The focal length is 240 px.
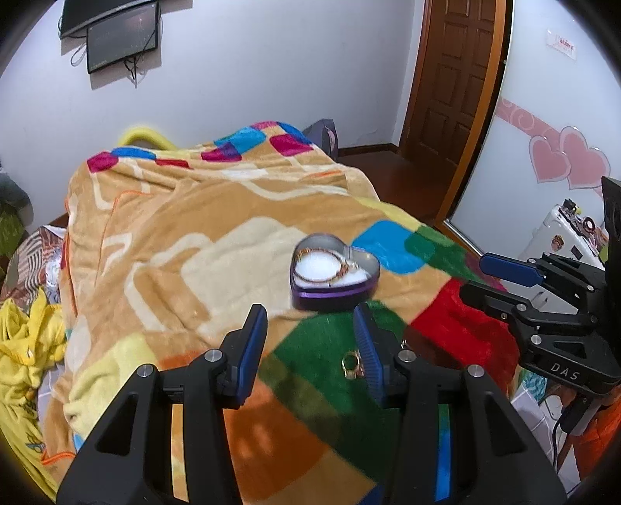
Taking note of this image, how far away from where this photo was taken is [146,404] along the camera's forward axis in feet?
0.158

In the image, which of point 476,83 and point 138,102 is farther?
point 476,83

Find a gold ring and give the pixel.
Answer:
(350, 365)

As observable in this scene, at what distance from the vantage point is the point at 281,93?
1.254 m

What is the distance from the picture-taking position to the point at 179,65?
0.820 metres

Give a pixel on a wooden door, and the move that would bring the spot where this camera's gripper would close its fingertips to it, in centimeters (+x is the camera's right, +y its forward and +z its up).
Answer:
(455, 85), offset (108.3, 109.6, 127.1)

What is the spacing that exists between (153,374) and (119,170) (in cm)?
60.0

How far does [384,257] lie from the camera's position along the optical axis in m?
0.306

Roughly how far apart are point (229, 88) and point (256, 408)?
1446mm

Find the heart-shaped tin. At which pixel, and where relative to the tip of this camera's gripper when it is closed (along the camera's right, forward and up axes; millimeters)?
[334,272], offset (26, 130, 11)

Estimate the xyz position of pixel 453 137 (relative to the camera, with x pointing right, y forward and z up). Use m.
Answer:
(1.108, 1.464, 0.878)

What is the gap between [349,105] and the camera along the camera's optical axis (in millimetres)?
1552

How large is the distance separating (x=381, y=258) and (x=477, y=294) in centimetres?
17.6

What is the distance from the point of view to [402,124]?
73.61 inches

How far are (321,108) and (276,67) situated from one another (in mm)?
465

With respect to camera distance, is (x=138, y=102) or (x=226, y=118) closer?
(x=138, y=102)

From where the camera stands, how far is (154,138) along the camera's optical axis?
992 millimetres

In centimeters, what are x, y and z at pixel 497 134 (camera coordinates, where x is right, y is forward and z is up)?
(85.8, 74.9, 53.0)

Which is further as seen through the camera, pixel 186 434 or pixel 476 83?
pixel 476 83

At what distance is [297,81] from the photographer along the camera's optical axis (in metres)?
1.235
